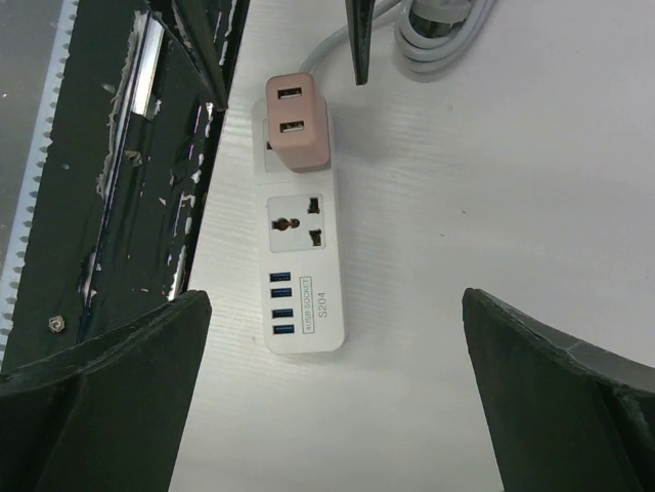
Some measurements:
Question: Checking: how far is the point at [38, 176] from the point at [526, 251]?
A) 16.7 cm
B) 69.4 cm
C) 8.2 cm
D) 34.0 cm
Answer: D

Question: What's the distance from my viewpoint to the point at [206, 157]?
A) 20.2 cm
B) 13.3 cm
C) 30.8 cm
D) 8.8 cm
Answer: C

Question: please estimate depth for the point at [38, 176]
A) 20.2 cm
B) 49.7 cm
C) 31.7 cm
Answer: C

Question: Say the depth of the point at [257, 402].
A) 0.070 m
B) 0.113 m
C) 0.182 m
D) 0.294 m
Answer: D

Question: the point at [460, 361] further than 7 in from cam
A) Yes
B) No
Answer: A

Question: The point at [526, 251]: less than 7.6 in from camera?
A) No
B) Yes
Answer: A

